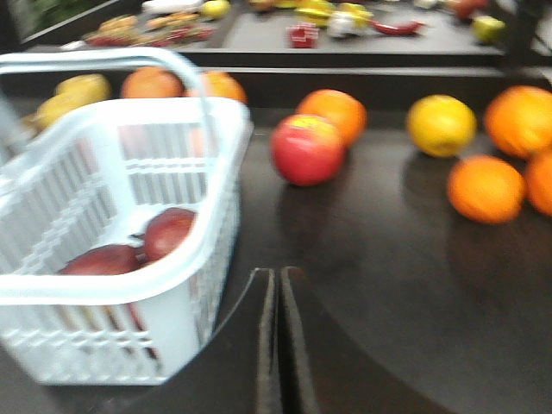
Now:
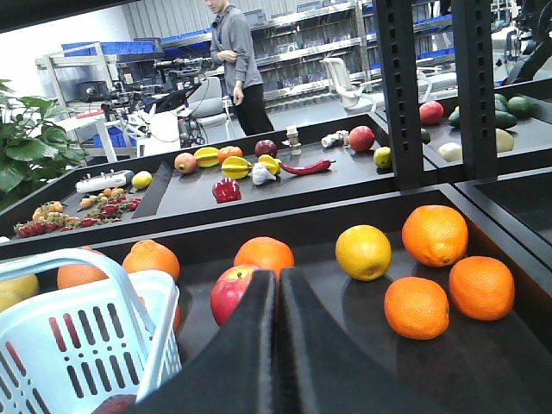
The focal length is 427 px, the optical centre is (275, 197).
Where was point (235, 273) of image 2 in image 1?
[300, 121]
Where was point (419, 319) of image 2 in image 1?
[486, 202]
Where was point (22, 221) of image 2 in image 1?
[90, 32]
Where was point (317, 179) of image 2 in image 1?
[405, 42]
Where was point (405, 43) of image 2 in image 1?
out of view
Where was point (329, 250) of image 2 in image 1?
[400, 119]
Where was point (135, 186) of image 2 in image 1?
[207, 15]
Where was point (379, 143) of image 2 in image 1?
[484, 12]
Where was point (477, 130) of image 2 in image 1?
out of view
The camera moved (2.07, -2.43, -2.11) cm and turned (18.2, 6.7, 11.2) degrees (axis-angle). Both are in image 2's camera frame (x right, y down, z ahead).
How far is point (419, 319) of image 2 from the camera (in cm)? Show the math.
Match in image 1: (486, 202)
Lens distortion: small
Without the rotation = (486, 202) rotated by (-18.2, -6.7, -11.2) degrees = (444, 301)
Shift in x = 444 - 419 = 25 px
Pixels from centre = 444 - 275 = 169 px
Depth = (focal length × move right - pixels from centre × move ahead) / shift = (427 × 2.07 - 169 × (-2.11)) / 25 = (883.89 - (-356.59)) / 25 = 1240.48 / 25 = 49.6 cm
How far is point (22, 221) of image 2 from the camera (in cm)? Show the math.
Match in image 1: (90, 32)
Lens distortion: small
Without the rotation = (90, 32) rotated by (-18.2, -6.7, -11.2) degrees = (24, 212)
Shift in y = 212 - 221 = -9 px, too small to triangulate
Estimated depth ≈ 132.9 cm
